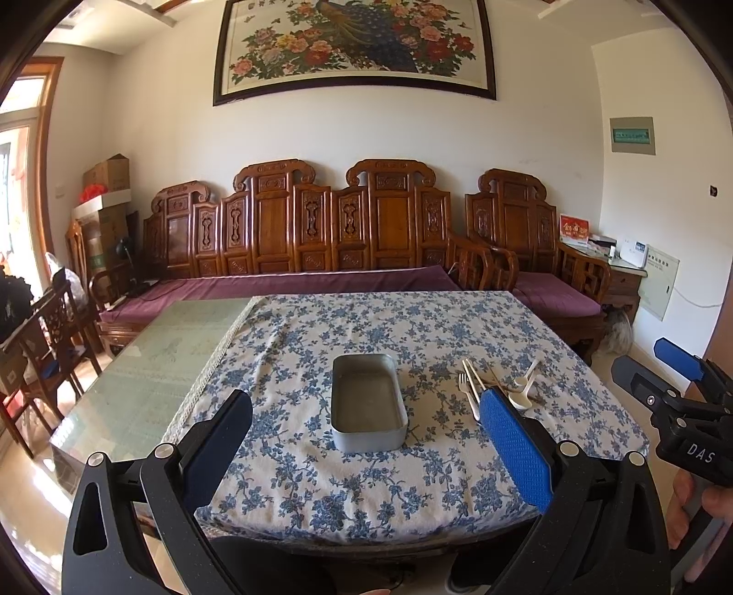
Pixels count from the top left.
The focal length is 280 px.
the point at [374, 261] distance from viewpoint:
161 cm
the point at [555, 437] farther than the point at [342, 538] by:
11 cm
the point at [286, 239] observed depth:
157 cm
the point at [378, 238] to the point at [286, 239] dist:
54 cm
